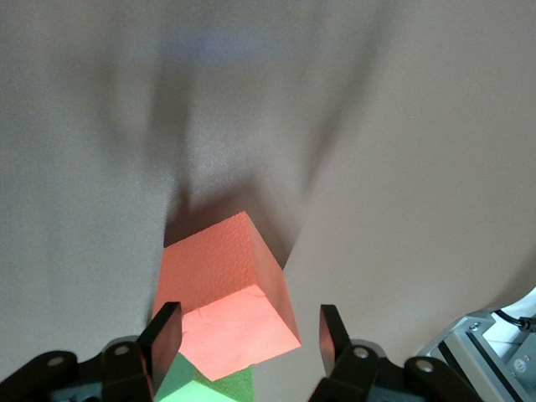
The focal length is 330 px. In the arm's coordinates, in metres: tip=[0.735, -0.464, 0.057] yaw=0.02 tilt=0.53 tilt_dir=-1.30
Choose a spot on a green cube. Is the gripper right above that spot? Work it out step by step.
Green cube: pixel (209, 384)
Going straight down, the gripper lands at: (250, 327)
Offset right in the picture ~ -0.027 m
Offset up in the picture ~ -0.060 m
Picture right, in the arm's axes = (cos(yaw), sin(yaw)) = (cos(0.02), sin(0.02)) = (1.000, 0.020)
Picture up, in the arm's axes = (-sin(yaw), cos(yaw)) = (-0.020, 1.000)
Move = offset right * picture right + offset up * picture up = -0.027 * (1.000, 0.020) + (-0.060) * (-0.020, 1.000) = (-0.026, -0.061) m
Goal = tip + move = (0.735, -0.464) + (-0.026, -0.061) = (0.709, -0.525) m
Distance to move = sqrt((-0.026)**2 + (-0.061)**2) = 0.066 m
Lined up (within 0.02 m)? 0.066 >= 0.02, so no
